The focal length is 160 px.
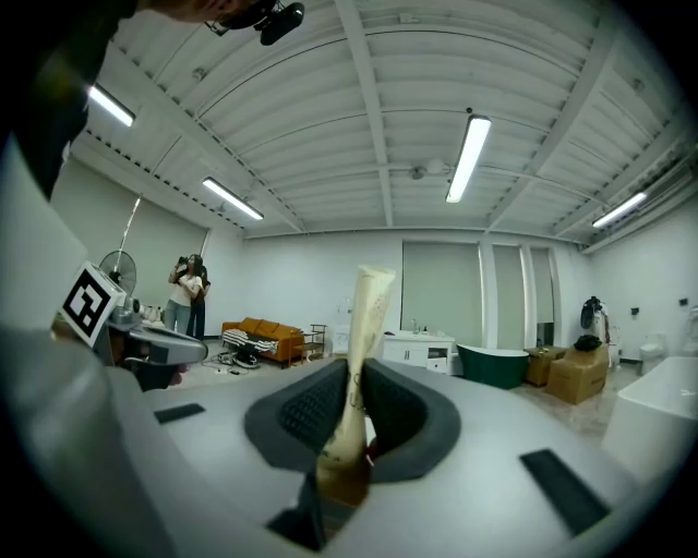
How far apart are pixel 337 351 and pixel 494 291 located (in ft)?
9.964

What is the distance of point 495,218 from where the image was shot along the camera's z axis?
2300 millimetres

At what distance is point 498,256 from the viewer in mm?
2689

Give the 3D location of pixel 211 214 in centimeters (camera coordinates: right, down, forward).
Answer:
(-346.9, -154.8, 315.6)

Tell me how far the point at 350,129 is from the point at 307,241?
267.3cm

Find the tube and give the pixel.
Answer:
(358,348)

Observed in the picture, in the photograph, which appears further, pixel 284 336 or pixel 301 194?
pixel 284 336

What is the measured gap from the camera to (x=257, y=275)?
390.7 centimetres

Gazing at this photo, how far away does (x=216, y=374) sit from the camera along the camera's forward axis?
1.747 meters

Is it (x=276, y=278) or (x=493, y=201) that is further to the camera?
(x=276, y=278)

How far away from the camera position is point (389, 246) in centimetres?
325.7

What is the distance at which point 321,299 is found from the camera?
3352 millimetres

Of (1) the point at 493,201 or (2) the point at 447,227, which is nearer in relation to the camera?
(1) the point at 493,201

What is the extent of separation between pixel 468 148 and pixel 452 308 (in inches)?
101.41

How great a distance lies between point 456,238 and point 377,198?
178.7 cm

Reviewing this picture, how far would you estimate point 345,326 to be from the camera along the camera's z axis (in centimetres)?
266.6

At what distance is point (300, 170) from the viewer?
2.068 meters

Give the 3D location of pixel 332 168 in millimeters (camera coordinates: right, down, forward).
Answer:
(-282, -1503, 2021)
